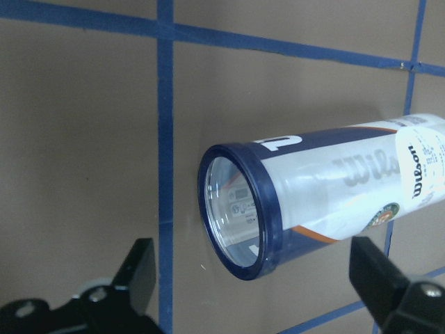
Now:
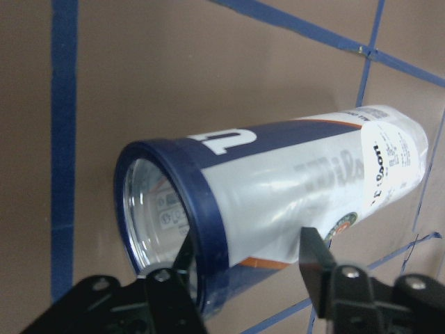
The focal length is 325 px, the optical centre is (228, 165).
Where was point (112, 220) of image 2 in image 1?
[198, 211]
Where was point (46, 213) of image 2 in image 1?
[156, 203]
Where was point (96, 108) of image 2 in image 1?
[187, 131]
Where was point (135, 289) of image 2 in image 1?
on the gripper
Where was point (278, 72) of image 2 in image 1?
[322, 93]
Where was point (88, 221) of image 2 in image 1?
[182, 211]
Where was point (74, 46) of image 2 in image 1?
[172, 92]
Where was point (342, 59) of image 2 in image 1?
[383, 76]
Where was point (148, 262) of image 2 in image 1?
[224, 242]
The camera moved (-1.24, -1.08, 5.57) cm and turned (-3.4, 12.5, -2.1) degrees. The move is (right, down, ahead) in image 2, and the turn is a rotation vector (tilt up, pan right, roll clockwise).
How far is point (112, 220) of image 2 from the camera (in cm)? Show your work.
Same point in image 1: (198, 211)
Lens distortion: small
Corrected for the turn = (198, 211) rotated by (3.4, -12.5, 2.1) degrees = (123, 191)
Parallax in y = 191 - 220 = -29 px
Pixels from centre = 191 - 165 = 26 px
Depth = (focal length * move down - pixels from centre * move ahead) / parallax = (325 * (-1.08) - 26 * 5.57) / (-29) = (-351 - 144.82) / (-29) = -495.82 / (-29) = 17.1 cm
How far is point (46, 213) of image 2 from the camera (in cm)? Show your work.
Same point in image 1: (156, 203)
Lens distortion: small
Corrected for the turn = (156, 203) rotated by (3.4, -12.5, 2.1) degrees = (76, 181)
Parallax in y = 181 - 213 = -32 px
Pixels from centre = 181 - 165 = 16 px
Depth = (focal length * move down - pixels from centre * move ahead) / parallax = (325 * (-1.08) - 16 * 5.57) / (-32) = (-351 - 89.12) / (-32) = -440.12 / (-32) = 13.8 cm
